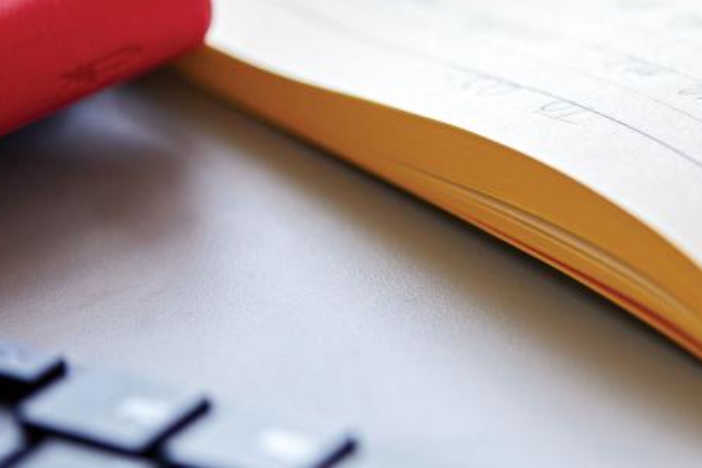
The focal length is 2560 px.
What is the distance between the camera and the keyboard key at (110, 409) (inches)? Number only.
9.6
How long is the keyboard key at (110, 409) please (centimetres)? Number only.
1.7
